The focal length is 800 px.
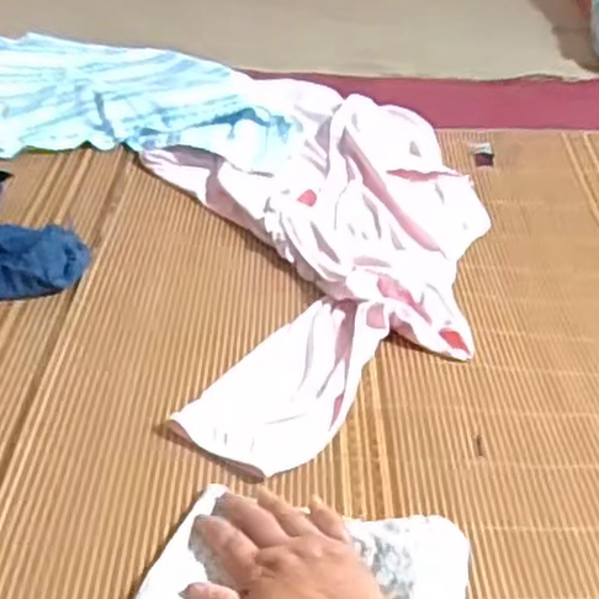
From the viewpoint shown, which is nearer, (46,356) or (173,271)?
(46,356)

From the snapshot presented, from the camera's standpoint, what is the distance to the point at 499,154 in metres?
1.19

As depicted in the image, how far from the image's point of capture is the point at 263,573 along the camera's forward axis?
0.52m

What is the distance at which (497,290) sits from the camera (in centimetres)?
92.5

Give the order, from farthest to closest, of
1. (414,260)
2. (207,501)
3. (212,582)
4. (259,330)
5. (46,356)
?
(414,260) > (259,330) > (46,356) > (207,501) > (212,582)

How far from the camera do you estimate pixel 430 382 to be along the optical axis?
29.68 inches

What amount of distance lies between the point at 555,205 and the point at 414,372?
0.45 m

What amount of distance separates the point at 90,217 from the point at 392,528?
1.832 ft

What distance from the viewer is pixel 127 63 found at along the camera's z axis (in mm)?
1206

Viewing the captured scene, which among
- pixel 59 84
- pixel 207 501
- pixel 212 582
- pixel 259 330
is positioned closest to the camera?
pixel 212 582

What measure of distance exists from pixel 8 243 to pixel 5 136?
0.934ft

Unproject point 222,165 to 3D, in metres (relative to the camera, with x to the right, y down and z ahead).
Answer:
(-0.097, -0.167, 1.068)

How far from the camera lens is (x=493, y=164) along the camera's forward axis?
1173mm

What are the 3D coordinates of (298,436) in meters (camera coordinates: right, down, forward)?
(0.000, 0.118, 0.676)

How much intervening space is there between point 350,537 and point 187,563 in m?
0.12

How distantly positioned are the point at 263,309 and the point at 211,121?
14.88 inches

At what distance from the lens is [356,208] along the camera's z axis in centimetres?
102.3

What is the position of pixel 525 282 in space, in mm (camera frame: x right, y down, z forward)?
(268, -18, 954)

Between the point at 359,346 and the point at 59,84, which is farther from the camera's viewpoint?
the point at 59,84

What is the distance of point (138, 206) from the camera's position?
3.274ft

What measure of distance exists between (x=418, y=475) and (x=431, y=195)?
1.656 feet

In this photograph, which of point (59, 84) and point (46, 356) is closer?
point (46, 356)

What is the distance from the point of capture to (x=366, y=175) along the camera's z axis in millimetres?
1086
